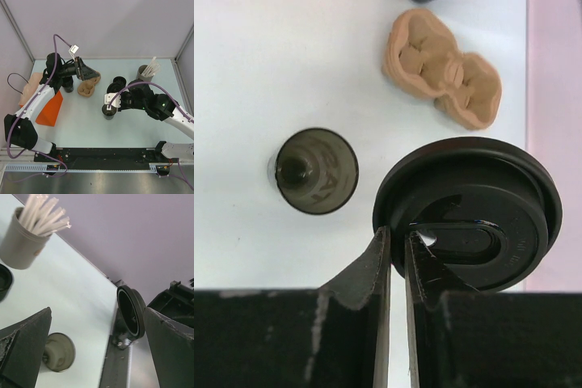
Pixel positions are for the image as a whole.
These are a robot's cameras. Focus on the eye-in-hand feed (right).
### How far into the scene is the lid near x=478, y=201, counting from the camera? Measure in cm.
12.9 cm.

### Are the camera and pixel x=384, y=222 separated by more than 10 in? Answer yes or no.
No.

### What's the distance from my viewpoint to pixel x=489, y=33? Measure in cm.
57.6 cm.

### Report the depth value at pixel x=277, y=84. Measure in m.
0.382 m.

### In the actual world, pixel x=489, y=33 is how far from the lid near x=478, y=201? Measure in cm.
56.0 cm.

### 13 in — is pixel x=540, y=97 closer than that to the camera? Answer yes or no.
No.

